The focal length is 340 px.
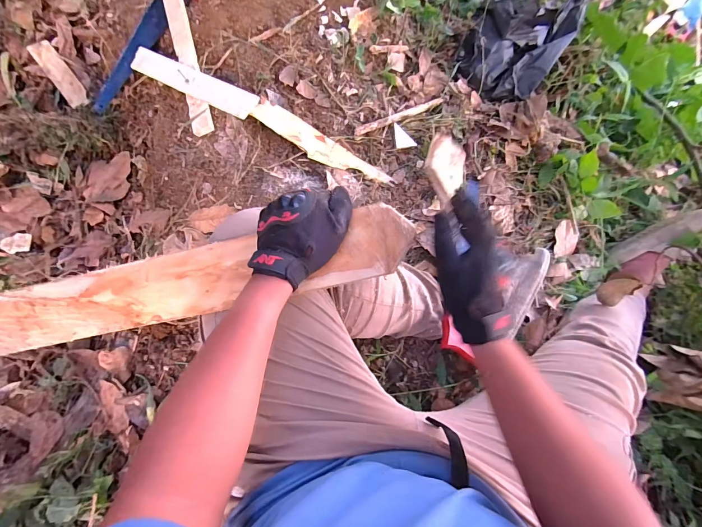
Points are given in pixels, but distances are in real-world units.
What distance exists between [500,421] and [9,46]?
1.514m

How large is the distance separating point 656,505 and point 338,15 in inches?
48.37

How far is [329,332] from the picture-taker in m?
0.479

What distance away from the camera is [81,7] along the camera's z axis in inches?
35.05

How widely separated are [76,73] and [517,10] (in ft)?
3.723

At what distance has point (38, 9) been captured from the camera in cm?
95.2

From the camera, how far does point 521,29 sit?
838 mm

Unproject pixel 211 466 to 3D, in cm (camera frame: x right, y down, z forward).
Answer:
(-12.2, 17.7, 29.7)

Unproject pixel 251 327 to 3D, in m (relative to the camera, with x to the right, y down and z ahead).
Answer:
(-0.102, 0.066, 0.346)

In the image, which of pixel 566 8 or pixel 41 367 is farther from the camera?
pixel 566 8

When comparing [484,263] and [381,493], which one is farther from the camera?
[484,263]

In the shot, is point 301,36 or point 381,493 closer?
point 381,493

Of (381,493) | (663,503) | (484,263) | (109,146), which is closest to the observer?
(381,493)

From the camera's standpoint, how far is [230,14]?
76.7 centimetres

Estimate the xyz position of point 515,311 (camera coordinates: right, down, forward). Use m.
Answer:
(0.302, 0.089, 0.623)

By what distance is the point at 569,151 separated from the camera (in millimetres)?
823

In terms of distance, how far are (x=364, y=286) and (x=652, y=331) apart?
77.5 centimetres

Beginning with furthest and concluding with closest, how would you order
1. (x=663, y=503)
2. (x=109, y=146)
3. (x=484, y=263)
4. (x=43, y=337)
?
(x=109, y=146) > (x=663, y=503) > (x=43, y=337) > (x=484, y=263)

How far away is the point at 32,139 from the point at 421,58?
38.29 inches

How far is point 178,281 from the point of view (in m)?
0.450

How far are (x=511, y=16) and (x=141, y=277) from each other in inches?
37.85

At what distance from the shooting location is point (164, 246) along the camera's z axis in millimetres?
645

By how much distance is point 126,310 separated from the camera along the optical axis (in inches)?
17.75
